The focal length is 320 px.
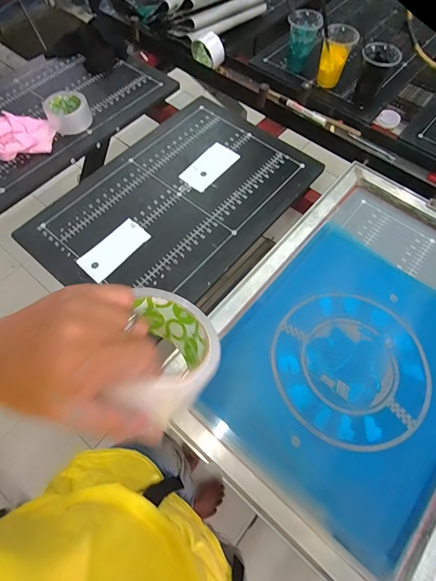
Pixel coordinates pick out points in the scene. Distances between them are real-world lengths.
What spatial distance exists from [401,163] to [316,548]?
794mm

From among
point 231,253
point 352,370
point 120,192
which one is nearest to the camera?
point 352,370

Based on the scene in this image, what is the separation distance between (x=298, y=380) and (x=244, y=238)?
0.995 ft

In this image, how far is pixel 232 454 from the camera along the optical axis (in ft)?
1.700

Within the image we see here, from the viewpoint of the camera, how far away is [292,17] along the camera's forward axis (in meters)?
0.853

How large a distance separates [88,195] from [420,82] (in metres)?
1.049

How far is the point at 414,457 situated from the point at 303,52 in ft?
3.268

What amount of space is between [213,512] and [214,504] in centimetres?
2.9

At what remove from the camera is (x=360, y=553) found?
0.444 meters

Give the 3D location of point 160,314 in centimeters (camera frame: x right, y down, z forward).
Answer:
(-5.1, 2.1, 28.5)

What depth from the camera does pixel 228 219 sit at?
2.304ft

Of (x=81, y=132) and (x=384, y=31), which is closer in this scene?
(x=81, y=132)

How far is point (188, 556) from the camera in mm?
308

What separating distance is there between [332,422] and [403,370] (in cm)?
15.9

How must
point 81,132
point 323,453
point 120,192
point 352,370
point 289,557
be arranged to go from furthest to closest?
point 289,557 > point 81,132 > point 120,192 > point 352,370 > point 323,453

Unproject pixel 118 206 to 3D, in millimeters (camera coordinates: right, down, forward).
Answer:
(-221, -187, 721)

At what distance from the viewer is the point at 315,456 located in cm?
49.7

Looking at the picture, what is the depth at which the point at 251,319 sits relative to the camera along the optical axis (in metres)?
0.599

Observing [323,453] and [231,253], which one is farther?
[231,253]

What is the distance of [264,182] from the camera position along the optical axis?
74.4 centimetres

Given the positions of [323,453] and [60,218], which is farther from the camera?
[60,218]

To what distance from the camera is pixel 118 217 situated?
0.706 metres

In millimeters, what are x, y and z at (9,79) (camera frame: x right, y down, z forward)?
(-603, -609, 932)
